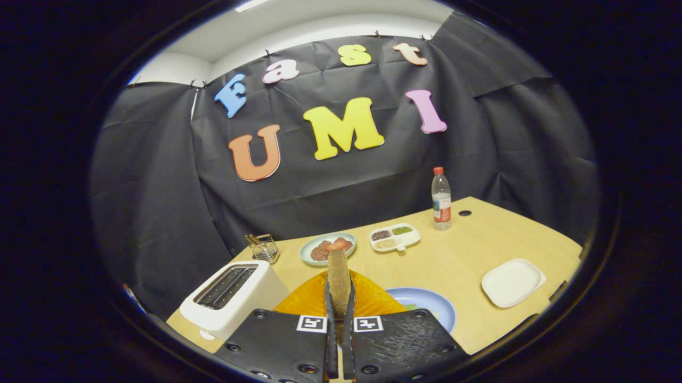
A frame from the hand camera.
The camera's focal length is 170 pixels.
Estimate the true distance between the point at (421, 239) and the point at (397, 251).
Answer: 3.7 inches
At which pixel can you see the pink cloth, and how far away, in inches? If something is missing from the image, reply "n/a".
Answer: n/a
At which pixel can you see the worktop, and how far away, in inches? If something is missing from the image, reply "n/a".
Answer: (458, 260), 12.7 inches
